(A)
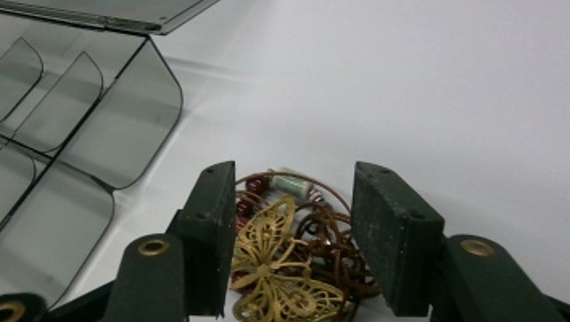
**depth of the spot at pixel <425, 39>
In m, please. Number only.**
0.172

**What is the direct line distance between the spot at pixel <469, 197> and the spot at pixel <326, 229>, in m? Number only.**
0.054

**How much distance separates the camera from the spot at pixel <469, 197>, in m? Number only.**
0.130

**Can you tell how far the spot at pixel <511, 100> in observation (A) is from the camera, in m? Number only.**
0.146

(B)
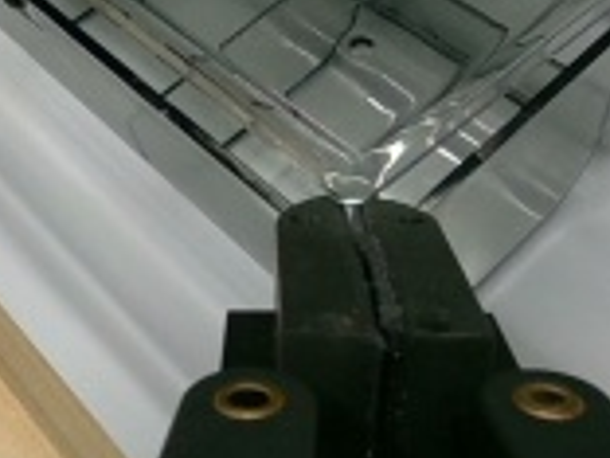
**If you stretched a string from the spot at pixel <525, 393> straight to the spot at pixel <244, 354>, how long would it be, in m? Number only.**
0.026

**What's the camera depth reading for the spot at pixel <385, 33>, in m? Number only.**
0.184

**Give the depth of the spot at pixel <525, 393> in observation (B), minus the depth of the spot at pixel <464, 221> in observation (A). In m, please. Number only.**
-0.057

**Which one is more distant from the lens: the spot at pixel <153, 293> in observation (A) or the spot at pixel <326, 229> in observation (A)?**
spot at pixel <326, 229> in observation (A)

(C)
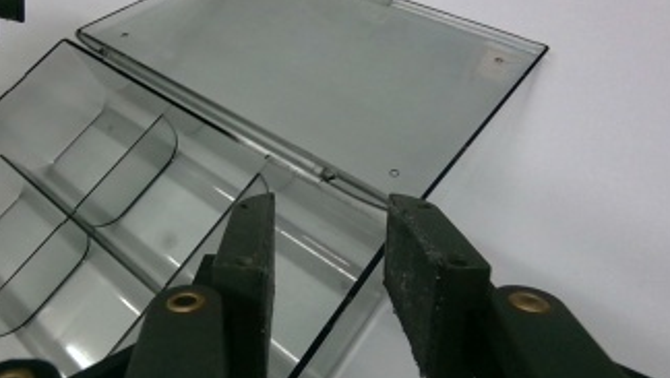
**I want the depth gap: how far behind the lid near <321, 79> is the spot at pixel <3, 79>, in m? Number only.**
0.038

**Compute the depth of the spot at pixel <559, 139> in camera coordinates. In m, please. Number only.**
0.194

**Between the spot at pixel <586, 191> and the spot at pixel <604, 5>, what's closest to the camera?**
spot at pixel <586, 191>

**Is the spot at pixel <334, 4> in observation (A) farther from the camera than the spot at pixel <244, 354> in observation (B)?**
yes

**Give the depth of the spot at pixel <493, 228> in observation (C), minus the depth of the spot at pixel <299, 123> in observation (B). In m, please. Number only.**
0.070

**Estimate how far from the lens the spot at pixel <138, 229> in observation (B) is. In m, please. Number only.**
0.176

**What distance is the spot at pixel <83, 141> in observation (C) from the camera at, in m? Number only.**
0.228

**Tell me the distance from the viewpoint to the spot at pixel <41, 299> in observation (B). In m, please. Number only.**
0.170

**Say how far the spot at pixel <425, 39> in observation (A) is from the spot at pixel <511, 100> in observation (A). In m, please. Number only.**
0.049

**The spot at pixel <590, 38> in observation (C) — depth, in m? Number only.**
0.215

